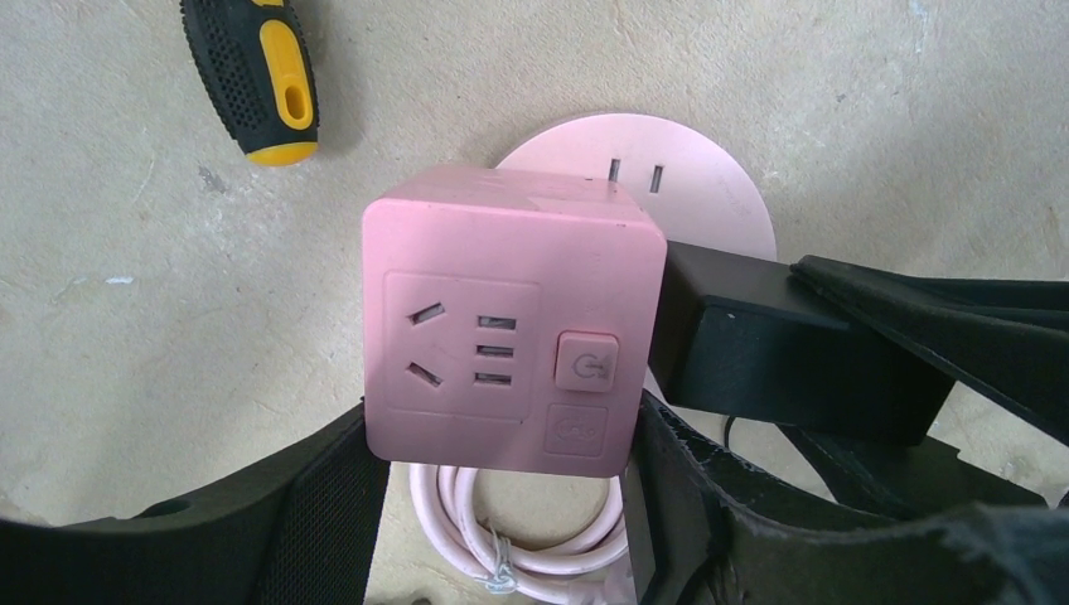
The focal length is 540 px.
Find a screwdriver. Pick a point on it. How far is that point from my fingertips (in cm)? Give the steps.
Where the fingertips would meet: pixel (513, 396), depth ~ 14.8 cm
Screwdriver: pixel (242, 32), depth ~ 14.3 cm
Forward = object depth - fingertip depth = 14.3 - 14.8 = -0.5 cm
Right of the fingertips ~ -7.2 cm
Down from the fingertips ~ -9.8 cm
Total distance = sqrt(forward**2 + right**2 + down**2) = sqrt((-0.5)**2 + (-7.2)**2 + (-9.8)**2) = 12.2 cm
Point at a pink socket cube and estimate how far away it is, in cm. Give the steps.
Location: (513, 257)
Opposite edges: (365, 308), (651, 332)
Size in pixels = sqrt((651 - 365)**2 + (332 - 308)**2) = 287 px
Actual size ~ 5.6 cm
Depth = focal length * actual size / size in pixels = 540 * 5.6 / 287 = 10.5 cm
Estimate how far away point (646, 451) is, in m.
0.115
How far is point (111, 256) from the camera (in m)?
0.191
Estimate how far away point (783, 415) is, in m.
0.132
